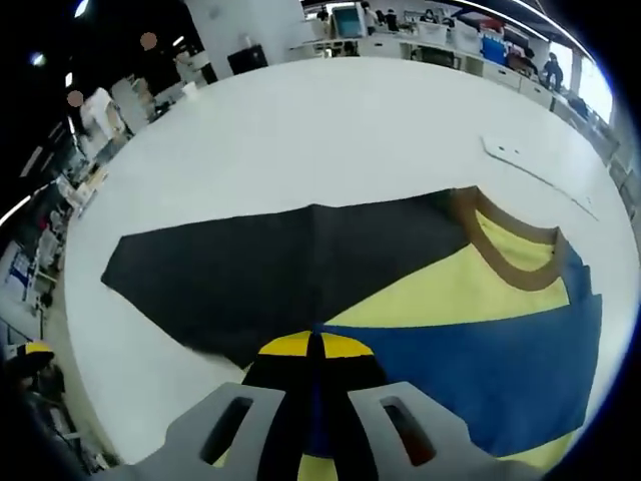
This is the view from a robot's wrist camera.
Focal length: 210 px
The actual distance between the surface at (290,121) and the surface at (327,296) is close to 27.4cm.
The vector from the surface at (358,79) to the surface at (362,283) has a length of 46.6cm.
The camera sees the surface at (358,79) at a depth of 37.5cm.
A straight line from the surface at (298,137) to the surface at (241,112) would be 22.5cm long.
